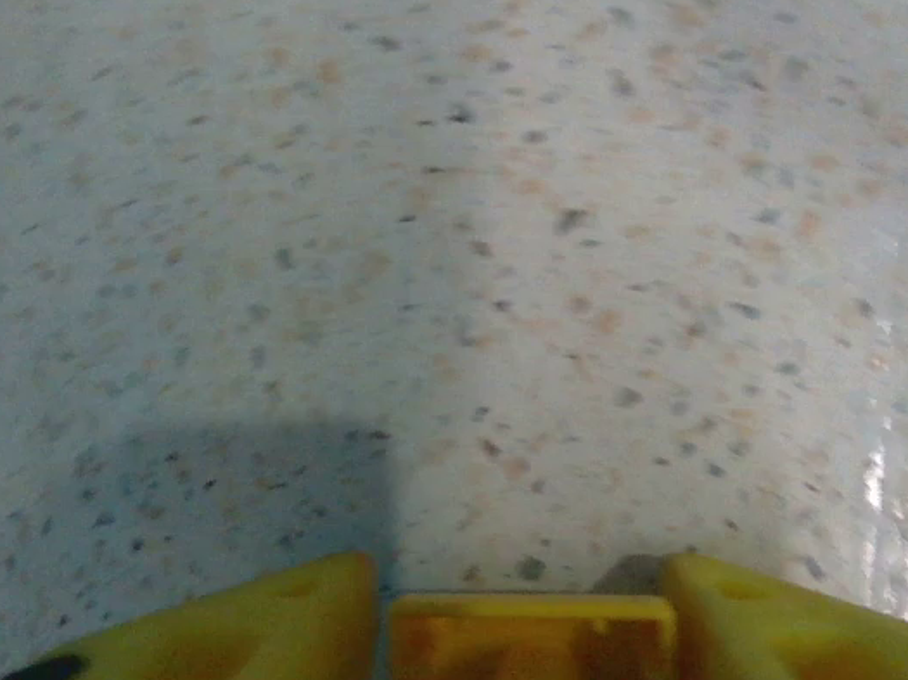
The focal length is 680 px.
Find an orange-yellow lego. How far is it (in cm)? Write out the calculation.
Location: (533, 647)
Opposite edges: (391, 678), (671, 678)
Size in pixels = 671 - 391 = 280 px
True size: about 3.4 cm
Distance = focal length * true size / size in pixels = 680 * 3.4 / 280 = 8.3 cm
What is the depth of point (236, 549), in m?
0.102
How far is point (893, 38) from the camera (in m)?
0.092
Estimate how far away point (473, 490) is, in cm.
9.7
